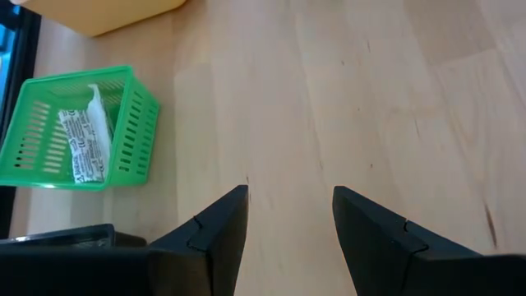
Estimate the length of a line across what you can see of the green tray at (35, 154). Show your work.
Actual size ~ 15.2 cm
Opposite edges: (8, 128), (154, 128)
Apparent size = 154 - 8 = 146 px
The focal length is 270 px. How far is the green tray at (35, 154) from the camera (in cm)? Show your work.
Distance from the camera = focal length * actual size / apparent size = 270 * 15.2 / 146 = 28.1 cm
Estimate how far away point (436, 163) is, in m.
0.190
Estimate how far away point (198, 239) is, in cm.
6.2
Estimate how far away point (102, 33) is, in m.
0.345
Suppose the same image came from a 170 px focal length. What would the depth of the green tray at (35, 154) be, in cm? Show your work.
Distance from the camera = focal length * actual size / apparent size = 170 * 15.2 / 146 = 17.7 cm
